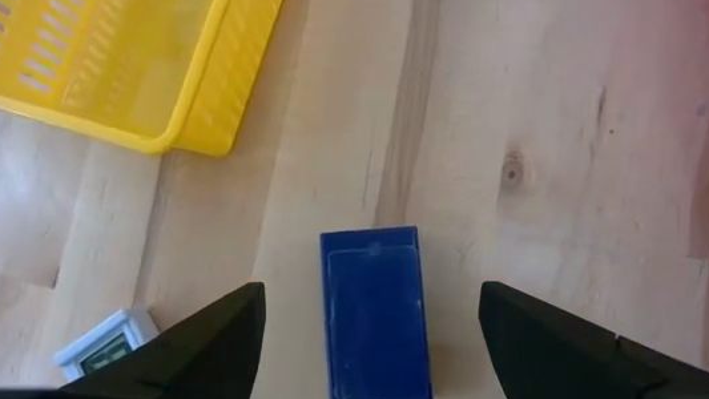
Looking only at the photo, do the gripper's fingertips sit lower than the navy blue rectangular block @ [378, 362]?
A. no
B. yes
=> A
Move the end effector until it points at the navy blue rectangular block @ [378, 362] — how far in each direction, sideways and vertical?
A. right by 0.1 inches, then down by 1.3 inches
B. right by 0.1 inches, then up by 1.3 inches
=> A
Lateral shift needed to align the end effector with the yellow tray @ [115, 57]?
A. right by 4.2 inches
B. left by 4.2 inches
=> B
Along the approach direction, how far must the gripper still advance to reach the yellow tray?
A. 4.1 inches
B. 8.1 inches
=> A
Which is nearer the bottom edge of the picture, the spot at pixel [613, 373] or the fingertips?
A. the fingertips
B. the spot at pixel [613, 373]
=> B
